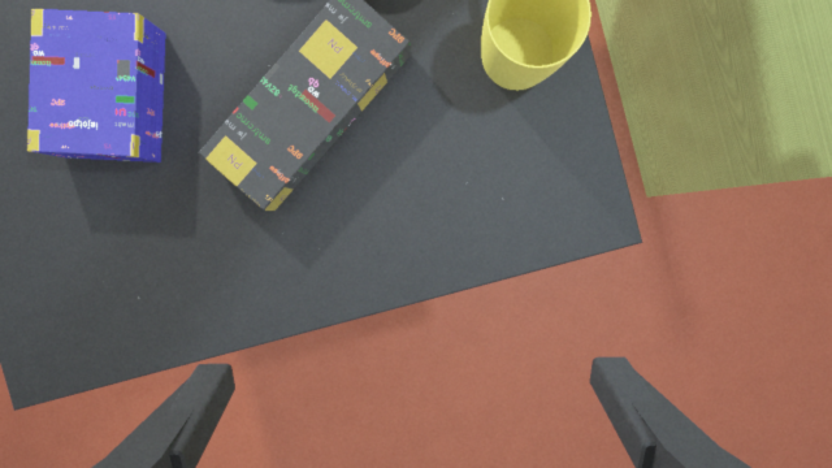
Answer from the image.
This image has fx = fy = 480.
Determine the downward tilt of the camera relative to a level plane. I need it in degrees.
88°
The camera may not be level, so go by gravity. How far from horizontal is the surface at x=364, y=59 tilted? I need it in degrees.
0°
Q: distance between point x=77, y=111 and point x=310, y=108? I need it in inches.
7.8 inches
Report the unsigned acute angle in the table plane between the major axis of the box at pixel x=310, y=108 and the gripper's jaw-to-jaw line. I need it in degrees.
48°
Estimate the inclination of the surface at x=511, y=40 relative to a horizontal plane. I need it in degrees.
0°
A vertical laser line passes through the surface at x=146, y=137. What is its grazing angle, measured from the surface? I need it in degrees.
0°
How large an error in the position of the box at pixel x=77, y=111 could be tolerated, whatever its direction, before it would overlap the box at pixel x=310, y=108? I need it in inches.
2.0 inches
